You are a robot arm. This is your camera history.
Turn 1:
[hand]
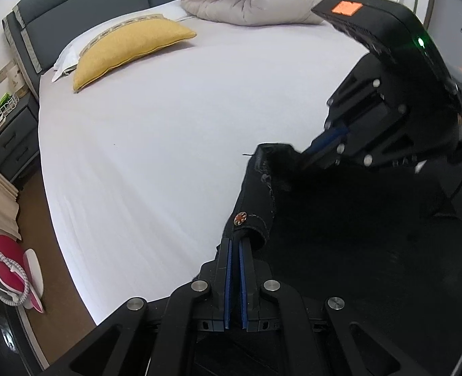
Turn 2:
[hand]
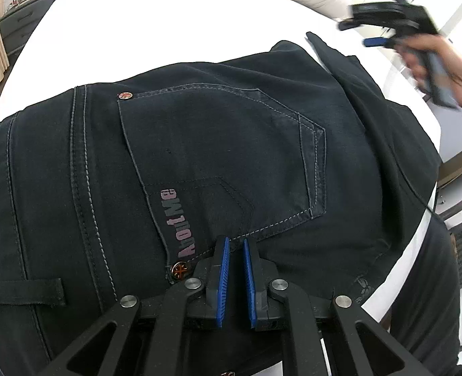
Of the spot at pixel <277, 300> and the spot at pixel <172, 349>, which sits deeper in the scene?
the spot at pixel <277, 300>
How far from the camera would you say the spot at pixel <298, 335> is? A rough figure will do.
~5 cm
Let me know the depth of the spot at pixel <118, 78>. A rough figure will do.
~19 cm
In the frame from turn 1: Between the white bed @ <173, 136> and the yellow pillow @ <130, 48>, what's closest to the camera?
the white bed
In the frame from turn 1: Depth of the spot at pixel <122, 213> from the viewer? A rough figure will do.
~24 cm
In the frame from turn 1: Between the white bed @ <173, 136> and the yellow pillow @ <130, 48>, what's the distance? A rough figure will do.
~46 cm
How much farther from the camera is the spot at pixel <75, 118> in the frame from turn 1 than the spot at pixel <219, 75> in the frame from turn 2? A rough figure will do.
20 cm
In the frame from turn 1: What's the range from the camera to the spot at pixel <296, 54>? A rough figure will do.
~48 cm
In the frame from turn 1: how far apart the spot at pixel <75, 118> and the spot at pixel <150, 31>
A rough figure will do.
~35 cm
